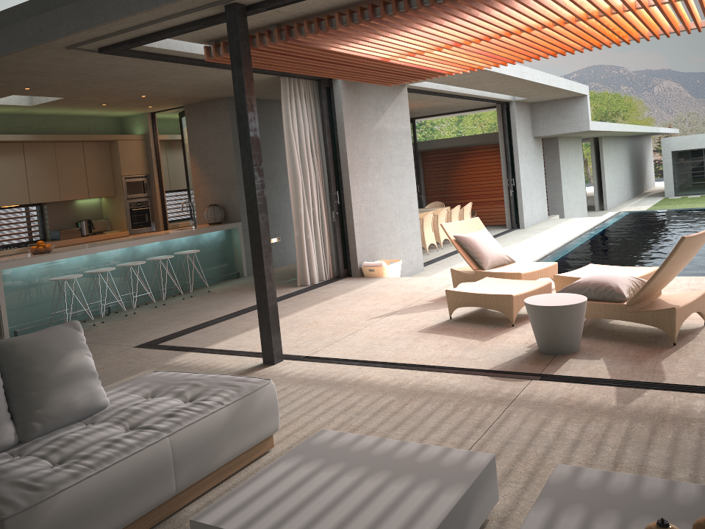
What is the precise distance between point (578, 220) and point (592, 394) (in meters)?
14.2

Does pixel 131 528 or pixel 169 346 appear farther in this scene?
pixel 169 346

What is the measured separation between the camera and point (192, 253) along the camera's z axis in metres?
9.97

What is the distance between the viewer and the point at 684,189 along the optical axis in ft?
98.2

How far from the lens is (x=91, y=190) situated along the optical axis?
10.9 meters

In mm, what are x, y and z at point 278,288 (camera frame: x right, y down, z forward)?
(-1052, 327, 9271)

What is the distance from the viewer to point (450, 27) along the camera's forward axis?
5859 mm

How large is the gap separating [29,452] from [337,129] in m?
7.07

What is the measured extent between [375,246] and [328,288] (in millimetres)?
1466

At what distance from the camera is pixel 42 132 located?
1050 cm

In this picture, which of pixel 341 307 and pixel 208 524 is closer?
pixel 208 524

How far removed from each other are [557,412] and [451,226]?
13.6 ft

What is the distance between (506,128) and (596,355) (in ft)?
40.1

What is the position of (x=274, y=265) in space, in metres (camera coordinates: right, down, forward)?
(-1.36, 0.01, 11.38)

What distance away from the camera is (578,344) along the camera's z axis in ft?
16.5

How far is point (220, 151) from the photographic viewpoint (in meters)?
10.6

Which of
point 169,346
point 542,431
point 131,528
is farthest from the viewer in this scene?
point 169,346

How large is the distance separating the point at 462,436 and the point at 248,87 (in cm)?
315

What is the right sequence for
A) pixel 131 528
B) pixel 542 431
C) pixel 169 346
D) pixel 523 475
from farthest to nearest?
pixel 169 346 → pixel 542 431 → pixel 523 475 → pixel 131 528

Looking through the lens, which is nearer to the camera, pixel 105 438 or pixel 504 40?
pixel 105 438

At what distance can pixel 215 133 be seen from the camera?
10646 mm

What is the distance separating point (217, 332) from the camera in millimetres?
6922

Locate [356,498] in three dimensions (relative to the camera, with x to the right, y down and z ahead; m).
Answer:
(0.01, 0.90, 2.59)
